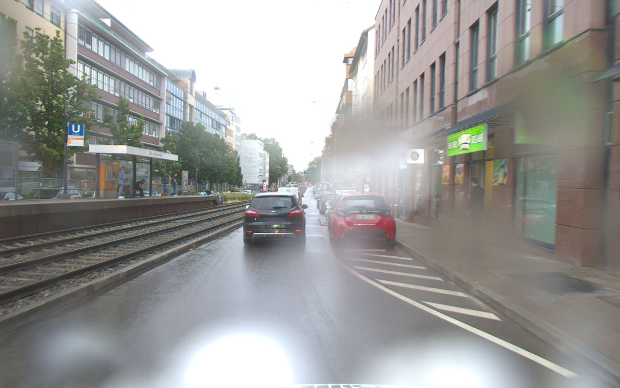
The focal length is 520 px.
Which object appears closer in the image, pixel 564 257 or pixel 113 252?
pixel 564 257

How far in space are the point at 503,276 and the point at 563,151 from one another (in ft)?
9.74

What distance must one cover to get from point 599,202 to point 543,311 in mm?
3745

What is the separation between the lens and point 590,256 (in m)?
9.06

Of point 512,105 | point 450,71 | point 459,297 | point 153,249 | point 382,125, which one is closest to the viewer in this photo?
point 459,297

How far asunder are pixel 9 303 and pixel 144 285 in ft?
6.57

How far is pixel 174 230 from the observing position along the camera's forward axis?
21.8 m

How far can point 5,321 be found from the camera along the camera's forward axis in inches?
269

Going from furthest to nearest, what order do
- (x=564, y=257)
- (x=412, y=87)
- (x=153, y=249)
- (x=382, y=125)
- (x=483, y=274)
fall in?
1. (x=382, y=125)
2. (x=412, y=87)
3. (x=153, y=249)
4. (x=564, y=257)
5. (x=483, y=274)

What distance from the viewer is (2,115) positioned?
2983 centimetres

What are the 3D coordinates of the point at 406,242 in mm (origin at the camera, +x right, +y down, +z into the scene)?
(2565, 1388, 14588)

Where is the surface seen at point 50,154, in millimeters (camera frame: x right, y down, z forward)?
(-17824, -2356, 35123)

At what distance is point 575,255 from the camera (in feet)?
31.0

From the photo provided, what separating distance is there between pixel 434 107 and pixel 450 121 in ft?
9.12

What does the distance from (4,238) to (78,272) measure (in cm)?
880

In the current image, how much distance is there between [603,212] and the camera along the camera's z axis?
906 cm

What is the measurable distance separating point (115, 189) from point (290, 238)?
19.6 metres

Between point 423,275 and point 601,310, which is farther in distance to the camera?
point 423,275

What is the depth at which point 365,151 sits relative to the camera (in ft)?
159

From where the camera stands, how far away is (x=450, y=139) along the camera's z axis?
15.6 metres

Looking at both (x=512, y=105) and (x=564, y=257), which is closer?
(x=564, y=257)

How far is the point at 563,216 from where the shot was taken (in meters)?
9.82

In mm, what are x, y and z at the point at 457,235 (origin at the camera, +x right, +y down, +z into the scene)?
(4599, 1374, 16801)
